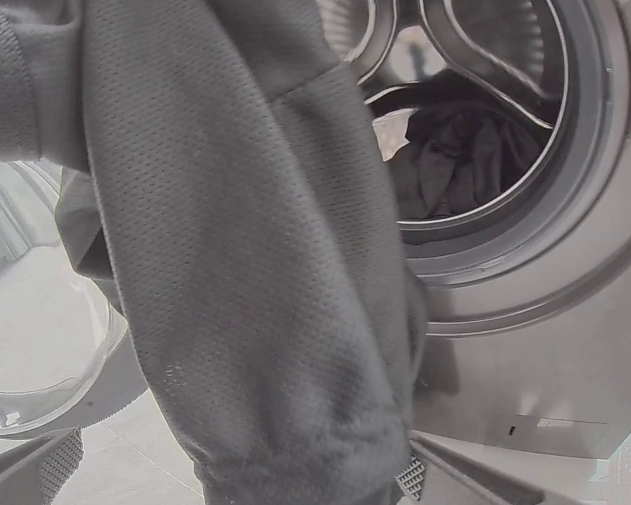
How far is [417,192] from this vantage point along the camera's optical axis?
0.387 m

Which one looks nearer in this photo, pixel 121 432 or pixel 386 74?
pixel 386 74

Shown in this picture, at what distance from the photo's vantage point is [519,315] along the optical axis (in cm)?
28.2

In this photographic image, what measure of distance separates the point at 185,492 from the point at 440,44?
78.8 cm

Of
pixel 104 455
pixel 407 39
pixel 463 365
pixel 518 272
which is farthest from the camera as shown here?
pixel 104 455

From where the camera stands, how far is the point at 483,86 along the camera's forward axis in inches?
16.44

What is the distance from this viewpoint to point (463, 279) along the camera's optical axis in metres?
0.290

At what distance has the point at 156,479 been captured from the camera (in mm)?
454

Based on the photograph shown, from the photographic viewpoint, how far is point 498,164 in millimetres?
328

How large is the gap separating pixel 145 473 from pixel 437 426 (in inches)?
20.27

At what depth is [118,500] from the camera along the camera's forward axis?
41.4 cm

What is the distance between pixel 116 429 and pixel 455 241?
732 millimetres

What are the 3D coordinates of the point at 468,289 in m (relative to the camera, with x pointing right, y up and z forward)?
(0.141, -0.032, 0.294)

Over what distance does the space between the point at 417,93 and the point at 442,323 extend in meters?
0.333

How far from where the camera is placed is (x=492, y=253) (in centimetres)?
26.5

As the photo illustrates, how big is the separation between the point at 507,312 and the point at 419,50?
0.356 m

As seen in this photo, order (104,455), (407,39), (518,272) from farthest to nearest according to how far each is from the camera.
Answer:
(104,455) → (407,39) → (518,272)

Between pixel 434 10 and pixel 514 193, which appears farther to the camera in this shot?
pixel 434 10

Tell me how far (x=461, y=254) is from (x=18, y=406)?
0.459 m

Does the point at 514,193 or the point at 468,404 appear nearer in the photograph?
the point at 514,193

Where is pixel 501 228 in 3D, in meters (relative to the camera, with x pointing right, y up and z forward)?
(0.159, 0.021, 0.269)

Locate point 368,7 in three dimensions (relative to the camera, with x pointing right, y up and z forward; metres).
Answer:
(0.095, 0.348, 0.411)

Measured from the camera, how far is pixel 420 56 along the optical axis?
425 mm
